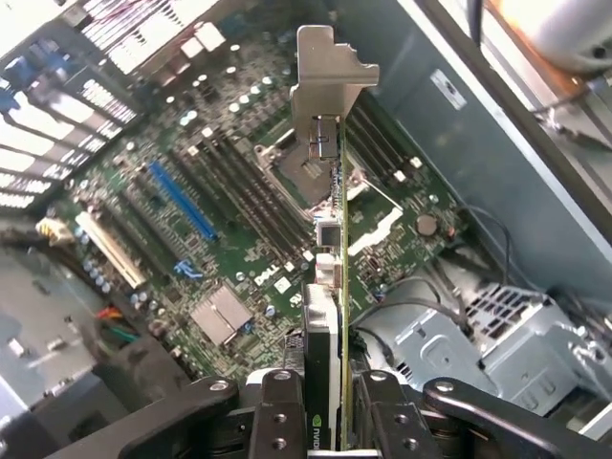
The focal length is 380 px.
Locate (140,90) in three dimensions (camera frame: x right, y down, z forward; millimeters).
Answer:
(-153, -133, 347)

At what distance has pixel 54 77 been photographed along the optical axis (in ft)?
0.834

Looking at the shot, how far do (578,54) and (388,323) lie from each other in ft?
1.108

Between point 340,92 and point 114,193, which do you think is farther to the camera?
point 114,193

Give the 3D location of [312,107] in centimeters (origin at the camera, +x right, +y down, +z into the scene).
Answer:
(0.3, -4.5, 13.5)

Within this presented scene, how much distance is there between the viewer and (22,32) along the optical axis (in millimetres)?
213

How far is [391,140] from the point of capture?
0.367 meters

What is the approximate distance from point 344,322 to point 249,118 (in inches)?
11.15

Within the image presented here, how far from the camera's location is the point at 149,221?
364mm

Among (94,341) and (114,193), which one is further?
(114,193)

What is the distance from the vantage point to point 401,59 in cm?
28.6

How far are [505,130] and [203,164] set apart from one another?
0.259 m

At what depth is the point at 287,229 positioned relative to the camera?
36.5 cm

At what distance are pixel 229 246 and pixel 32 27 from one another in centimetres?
21.7

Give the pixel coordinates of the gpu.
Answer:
[331,287]

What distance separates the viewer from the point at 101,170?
364mm

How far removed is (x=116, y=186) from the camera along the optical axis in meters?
0.364

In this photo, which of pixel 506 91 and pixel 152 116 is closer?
pixel 506 91

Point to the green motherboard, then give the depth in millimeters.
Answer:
[238, 239], 366 millimeters
